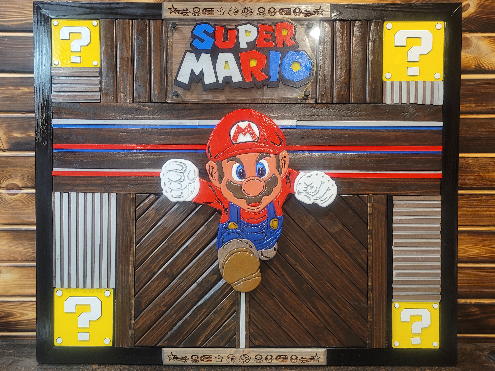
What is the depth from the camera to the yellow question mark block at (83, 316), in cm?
81.7
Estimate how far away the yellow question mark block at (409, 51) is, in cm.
80.4
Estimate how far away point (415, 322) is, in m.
0.807
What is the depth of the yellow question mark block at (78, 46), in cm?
80.4
